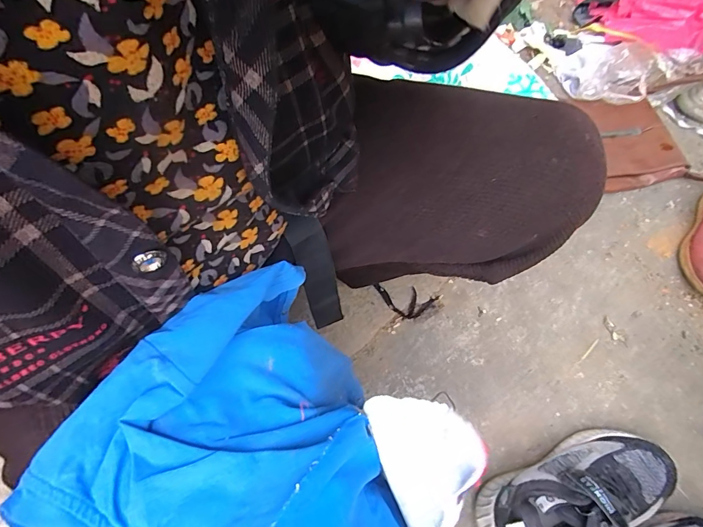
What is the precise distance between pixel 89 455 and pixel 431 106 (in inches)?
11.98

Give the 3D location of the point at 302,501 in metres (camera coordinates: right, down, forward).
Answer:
(-0.021, 0.110, 0.191)

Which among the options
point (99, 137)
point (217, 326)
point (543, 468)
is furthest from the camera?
point (543, 468)

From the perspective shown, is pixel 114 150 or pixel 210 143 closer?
pixel 114 150

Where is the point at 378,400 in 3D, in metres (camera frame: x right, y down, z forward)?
(0.017, 0.080, 0.237)

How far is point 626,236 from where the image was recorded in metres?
0.628

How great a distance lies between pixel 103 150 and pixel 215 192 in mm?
57

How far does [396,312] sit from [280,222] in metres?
0.336

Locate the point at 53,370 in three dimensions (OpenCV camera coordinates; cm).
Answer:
(-13.7, 4.9, 19.9)

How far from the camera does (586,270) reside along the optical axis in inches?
23.78

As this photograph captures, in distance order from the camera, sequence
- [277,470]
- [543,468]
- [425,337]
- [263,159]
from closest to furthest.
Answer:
[263,159]
[277,470]
[543,468]
[425,337]

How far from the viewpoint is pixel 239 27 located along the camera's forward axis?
14.8 centimetres

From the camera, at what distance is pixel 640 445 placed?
1.479ft

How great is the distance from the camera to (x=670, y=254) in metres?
0.603

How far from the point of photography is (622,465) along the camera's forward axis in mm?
442

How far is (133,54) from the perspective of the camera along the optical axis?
0.143 metres

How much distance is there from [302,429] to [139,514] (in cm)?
8.1

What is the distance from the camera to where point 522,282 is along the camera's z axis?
60.5 cm

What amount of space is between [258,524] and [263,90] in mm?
191

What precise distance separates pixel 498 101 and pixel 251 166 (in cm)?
19.9

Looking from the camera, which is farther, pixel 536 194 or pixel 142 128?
pixel 536 194

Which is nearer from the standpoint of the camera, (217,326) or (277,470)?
(277,470)

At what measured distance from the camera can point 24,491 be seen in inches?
8.31
